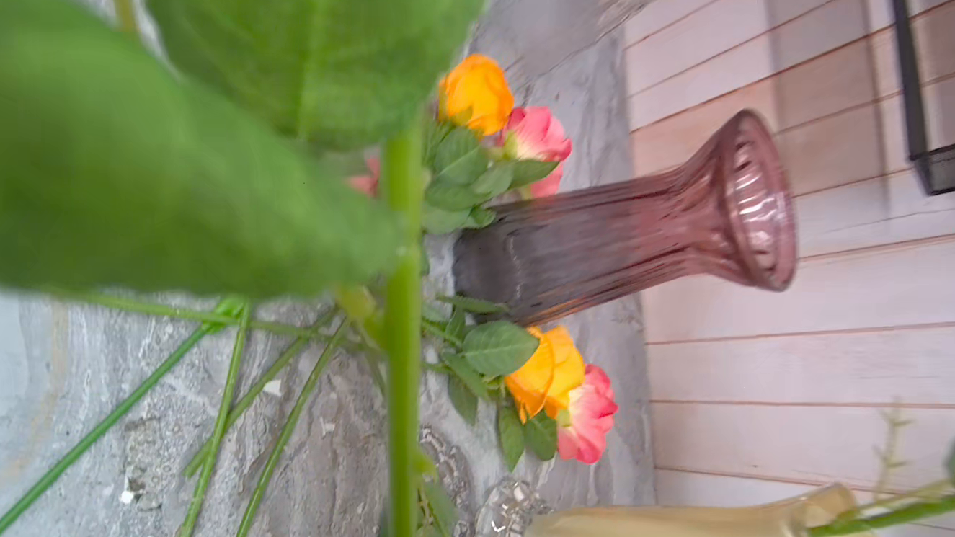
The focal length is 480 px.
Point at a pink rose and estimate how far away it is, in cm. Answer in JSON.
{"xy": [584, 421], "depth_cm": 43.4}
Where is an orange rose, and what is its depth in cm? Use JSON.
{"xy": [473, 91], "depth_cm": 37.3}
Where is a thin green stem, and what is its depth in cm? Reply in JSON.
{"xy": [46, 481], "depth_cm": 23.7}
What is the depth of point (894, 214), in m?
0.474
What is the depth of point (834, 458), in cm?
48.6
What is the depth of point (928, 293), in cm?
45.0
